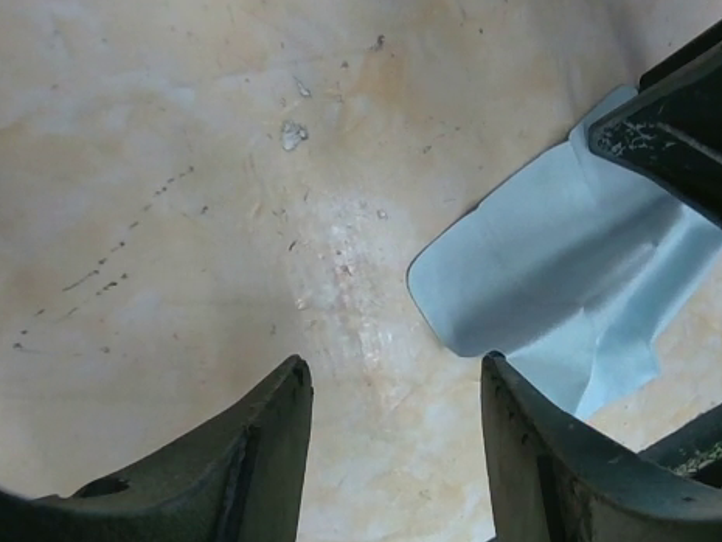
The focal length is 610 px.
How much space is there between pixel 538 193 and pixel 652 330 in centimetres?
7.6

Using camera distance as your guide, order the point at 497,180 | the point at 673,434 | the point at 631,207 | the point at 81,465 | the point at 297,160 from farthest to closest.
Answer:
the point at 673,434
the point at 631,207
the point at 497,180
the point at 297,160
the point at 81,465

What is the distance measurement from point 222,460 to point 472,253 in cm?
15.1

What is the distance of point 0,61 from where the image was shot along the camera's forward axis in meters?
0.160

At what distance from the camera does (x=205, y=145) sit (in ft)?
0.594

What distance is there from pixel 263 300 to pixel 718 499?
14.4 centimetres

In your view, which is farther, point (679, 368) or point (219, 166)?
point (679, 368)

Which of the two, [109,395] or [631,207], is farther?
[631,207]

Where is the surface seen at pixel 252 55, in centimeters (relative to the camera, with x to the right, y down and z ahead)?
(-3.2, -6.4, 18.6)

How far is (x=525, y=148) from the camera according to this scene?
0.746ft

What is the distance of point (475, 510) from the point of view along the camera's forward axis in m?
0.226

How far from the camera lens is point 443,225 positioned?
215mm

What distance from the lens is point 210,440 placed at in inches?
3.69

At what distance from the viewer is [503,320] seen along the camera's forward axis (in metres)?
0.218

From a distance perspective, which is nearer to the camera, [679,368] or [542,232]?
[542,232]

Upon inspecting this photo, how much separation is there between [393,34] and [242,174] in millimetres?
70

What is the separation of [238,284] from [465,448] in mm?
105

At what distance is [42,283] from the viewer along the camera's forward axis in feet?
0.544

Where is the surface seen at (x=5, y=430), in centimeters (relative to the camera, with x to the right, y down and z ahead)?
(-9.5, 4.3, 16.3)

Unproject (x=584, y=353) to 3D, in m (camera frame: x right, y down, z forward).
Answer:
(0.078, 0.029, 0.208)

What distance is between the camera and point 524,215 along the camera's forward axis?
228 mm

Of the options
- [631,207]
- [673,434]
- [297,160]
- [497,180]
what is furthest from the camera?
[673,434]

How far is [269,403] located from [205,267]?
3.19 inches
